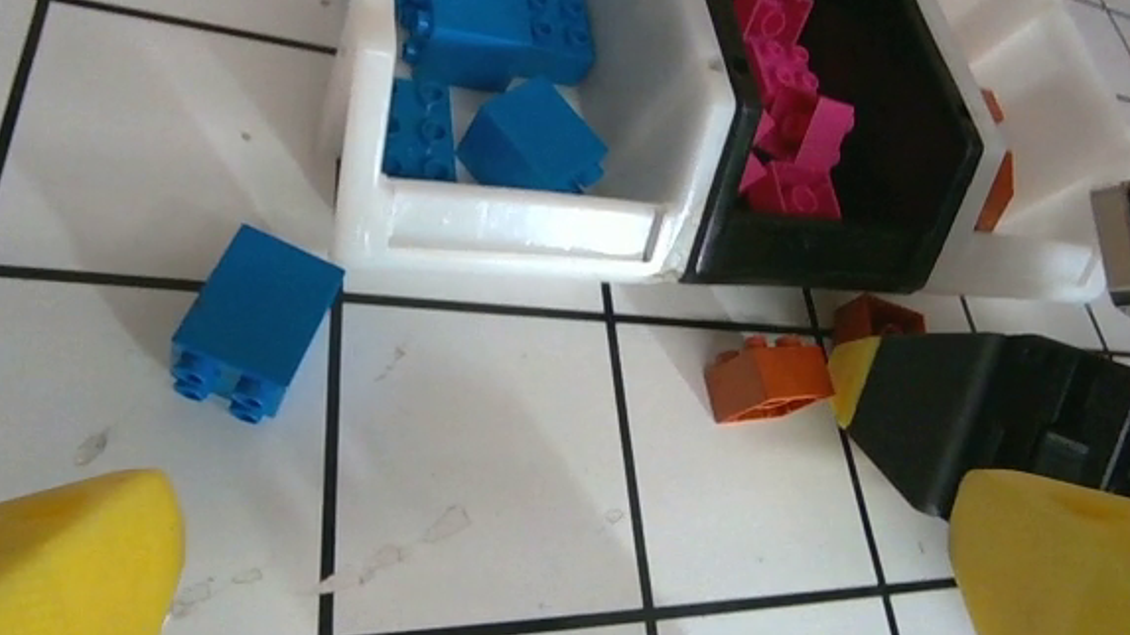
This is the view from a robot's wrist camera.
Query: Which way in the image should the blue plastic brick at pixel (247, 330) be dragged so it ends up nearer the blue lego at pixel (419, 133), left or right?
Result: right
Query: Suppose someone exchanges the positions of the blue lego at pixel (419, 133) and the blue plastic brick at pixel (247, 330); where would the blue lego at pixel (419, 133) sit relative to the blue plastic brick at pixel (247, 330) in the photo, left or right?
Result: left
